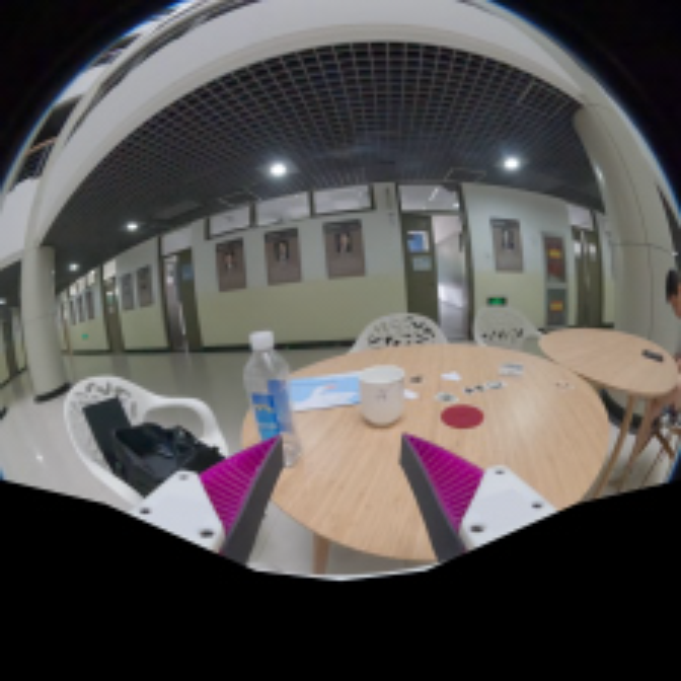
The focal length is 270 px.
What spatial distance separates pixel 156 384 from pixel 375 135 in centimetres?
422.5

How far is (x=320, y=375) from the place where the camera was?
2.668 ft

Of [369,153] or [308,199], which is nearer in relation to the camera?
[369,153]

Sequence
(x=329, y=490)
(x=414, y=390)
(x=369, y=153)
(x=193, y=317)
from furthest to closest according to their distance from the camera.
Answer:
(x=193, y=317) → (x=369, y=153) → (x=414, y=390) → (x=329, y=490)

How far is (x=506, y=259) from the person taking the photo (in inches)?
142.76

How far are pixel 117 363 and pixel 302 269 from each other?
490.8 cm

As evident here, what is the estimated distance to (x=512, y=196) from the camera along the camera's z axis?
329.9 cm

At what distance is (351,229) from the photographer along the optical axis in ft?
12.907

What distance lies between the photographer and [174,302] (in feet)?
15.446

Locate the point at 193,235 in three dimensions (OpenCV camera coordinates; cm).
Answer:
(-286.2, -200.9, 428.3)

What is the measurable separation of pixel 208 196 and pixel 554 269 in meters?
5.797

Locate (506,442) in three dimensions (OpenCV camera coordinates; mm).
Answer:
(285, 178, 368)

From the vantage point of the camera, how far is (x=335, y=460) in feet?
1.304

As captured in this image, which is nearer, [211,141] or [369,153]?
[211,141]

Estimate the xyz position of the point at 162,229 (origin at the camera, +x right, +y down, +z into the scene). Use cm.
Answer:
(-343.3, -211.6, 392.1)

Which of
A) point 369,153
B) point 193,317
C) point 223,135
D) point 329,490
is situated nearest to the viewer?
point 329,490

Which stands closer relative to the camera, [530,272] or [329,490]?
[329,490]

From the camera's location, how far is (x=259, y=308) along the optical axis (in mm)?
4481

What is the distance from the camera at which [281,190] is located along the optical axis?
351.0cm

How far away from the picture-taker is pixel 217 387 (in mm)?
3042

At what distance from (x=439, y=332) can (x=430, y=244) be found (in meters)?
3.008

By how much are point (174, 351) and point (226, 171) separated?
409.4 centimetres

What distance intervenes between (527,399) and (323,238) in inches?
157.75
